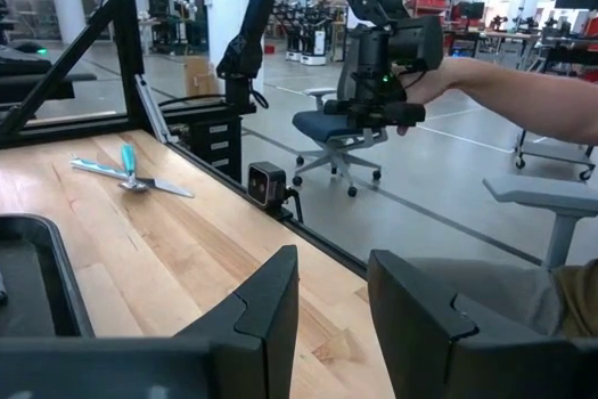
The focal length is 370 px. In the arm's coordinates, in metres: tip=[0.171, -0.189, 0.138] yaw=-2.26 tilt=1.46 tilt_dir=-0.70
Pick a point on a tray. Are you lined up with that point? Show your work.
Tray: at (42, 311)
Spot straight below the gripper: below the picture
Offset right in the picture ≈ -0.214 m
Offset up in the picture ≈ 0.141 m
Picture right, in the arm's axes = (cos(yaw), sin(yaw)) = (cos(-2.26), sin(-2.26)) = (-0.636, -0.772)
Picture up, in the arm's axes = (-sin(yaw), cos(yaw)) = (0.772, -0.636)
Move = offset right × picture right + offset up × picture up = -0.214 × (-0.636, -0.772) + 0.141 × (0.772, -0.636) = (0.245, 0.076) m
New position = tip + move = (0.171, -0.189) + (0.245, 0.076) = (0.416, -0.113) m
Length of the move = √(0.245² + 0.076²) = 0.257 m
Lined up (within 0.02 m)? 0.257 ≥ 0.02, so no
